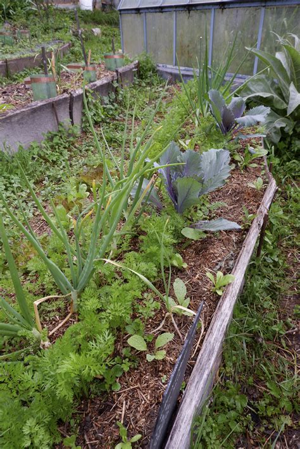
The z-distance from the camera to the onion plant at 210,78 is 2.09 m.
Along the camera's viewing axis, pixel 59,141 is 2.31 m out.
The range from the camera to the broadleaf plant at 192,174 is 1.37 m.
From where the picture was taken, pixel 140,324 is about 1.10 m away.
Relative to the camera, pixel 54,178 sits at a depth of 2.05 m.
